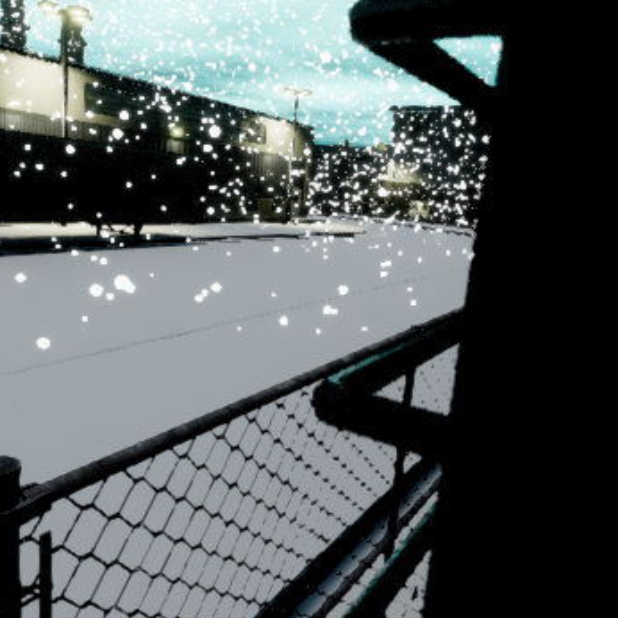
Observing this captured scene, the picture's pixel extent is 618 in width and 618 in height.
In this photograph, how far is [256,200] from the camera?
1722 inches

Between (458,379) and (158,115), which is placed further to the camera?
(158,115)

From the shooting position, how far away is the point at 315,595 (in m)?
4.41

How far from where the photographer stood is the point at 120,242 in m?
22.9

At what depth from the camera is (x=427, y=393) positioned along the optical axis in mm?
7913

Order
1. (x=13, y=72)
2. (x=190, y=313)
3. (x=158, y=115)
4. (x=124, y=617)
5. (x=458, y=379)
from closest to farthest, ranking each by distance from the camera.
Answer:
1. (x=458, y=379)
2. (x=124, y=617)
3. (x=190, y=313)
4. (x=13, y=72)
5. (x=158, y=115)

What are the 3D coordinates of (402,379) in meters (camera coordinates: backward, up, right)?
(-8.44, -1.03, 1.38)

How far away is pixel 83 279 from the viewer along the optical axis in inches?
608

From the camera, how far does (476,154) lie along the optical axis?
7774 centimetres

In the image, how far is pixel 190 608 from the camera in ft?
11.8

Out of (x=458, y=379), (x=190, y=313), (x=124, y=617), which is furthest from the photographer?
(x=190, y=313)

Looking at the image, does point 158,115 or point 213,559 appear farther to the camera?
point 158,115

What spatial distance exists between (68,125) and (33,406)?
26.9m

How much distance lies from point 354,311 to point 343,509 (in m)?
8.31

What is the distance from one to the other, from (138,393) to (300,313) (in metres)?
5.69

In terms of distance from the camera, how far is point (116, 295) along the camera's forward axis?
45.2 ft

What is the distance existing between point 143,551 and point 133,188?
1997cm

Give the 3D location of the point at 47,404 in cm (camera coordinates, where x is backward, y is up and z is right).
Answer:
(-646, -107, -295)

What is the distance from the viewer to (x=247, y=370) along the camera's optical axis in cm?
823

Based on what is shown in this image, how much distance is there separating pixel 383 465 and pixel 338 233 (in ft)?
108

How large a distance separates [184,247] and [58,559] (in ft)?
70.2

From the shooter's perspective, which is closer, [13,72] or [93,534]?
[93,534]

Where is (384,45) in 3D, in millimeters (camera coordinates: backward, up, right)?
(-516, 240, 69)
